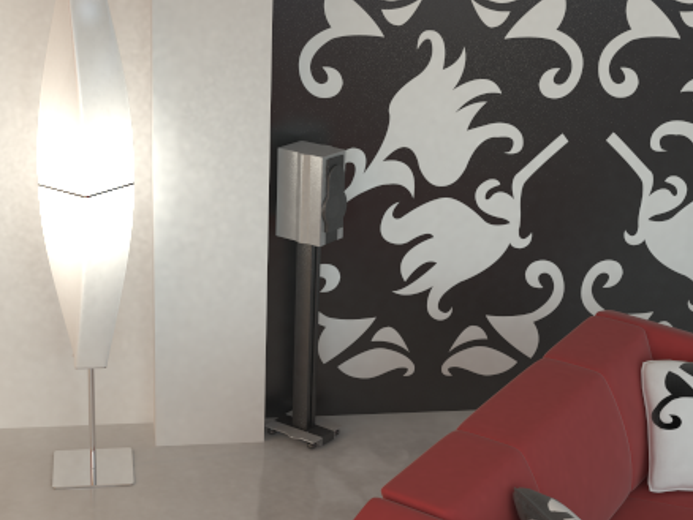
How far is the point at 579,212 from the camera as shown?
5350mm

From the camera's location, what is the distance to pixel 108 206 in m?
4.56

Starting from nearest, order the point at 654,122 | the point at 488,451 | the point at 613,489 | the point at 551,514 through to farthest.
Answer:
the point at 551,514 → the point at 488,451 → the point at 613,489 → the point at 654,122

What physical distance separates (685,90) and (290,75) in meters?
1.49

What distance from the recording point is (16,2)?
474 centimetres

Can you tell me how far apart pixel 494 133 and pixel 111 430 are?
1.81 m

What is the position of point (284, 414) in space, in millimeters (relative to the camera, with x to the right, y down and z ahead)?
(-239, 591, 5349)

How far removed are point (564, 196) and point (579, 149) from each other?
19 cm

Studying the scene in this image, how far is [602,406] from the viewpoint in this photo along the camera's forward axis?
4034mm

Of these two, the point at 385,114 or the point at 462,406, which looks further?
the point at 462,406

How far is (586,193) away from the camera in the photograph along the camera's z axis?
17.5 feet

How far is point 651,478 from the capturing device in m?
4.16

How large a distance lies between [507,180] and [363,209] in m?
0.55

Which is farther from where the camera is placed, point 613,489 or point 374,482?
point 374,482

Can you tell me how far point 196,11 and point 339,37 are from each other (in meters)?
0.57

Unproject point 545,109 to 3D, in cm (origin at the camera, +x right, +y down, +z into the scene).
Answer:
(73, -55, 519)

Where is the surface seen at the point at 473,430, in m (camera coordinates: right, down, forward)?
(0.33, 0.45, 3.70)

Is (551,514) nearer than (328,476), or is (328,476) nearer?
(551,514)

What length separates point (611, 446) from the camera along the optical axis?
13.2ft

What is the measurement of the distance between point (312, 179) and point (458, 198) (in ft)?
2.16

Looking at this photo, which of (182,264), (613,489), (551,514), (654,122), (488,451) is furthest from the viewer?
(654,122)

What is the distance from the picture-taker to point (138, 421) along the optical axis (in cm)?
532

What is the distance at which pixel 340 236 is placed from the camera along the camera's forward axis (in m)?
5.02
